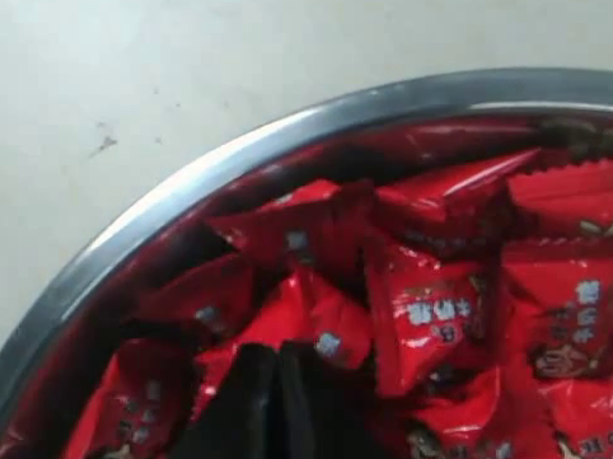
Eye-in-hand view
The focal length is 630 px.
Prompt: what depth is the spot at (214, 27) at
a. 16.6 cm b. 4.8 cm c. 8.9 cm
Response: a

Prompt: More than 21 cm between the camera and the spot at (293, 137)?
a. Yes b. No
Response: b

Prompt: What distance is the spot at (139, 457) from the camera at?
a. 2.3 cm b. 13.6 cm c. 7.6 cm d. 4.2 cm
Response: b

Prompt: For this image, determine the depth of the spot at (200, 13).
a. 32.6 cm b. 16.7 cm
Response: b

